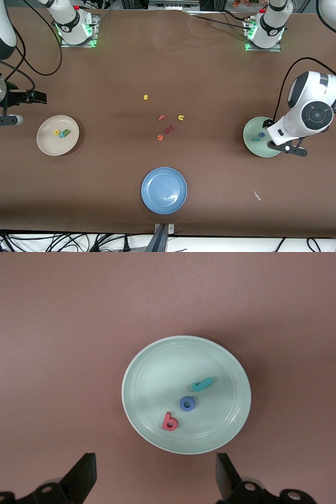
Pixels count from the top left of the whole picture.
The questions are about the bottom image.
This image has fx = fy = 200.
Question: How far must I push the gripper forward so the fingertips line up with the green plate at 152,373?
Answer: 16 centimeters forward.

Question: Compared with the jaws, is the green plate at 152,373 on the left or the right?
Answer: Pretty sure it's left.

